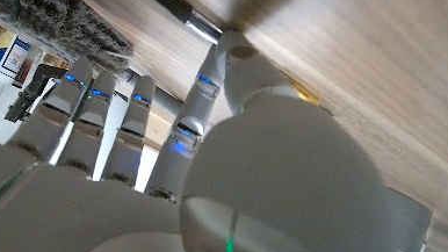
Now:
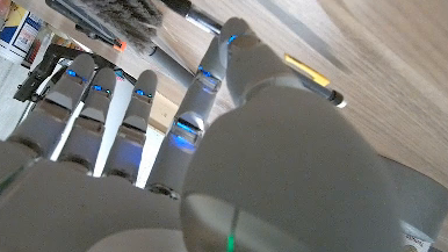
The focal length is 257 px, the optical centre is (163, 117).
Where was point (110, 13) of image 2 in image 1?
[77, 48]
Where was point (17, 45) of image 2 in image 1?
[7, 67]
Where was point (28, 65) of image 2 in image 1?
[19, 85]
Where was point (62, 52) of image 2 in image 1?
[51, 72]
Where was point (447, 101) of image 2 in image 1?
[401, 132]
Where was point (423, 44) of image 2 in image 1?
[366, 84]
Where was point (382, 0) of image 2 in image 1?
[320, 46]
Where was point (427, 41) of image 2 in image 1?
[369, 81]
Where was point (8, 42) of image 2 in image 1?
out of view
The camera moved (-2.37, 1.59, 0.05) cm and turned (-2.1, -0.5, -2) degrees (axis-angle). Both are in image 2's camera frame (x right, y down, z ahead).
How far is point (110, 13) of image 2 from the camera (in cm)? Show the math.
Same point in image 1: (77, 48)
Lens distortion: small, but non-square pixels can throw off triangulation
Estimated depth ~ 21.1 cm
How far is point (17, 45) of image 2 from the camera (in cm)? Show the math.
Same point in image 1: (7, 67)
Lens distortion: small, but non-square pixels can throw off triangulation
Estimated depth ~ 91.5 cm
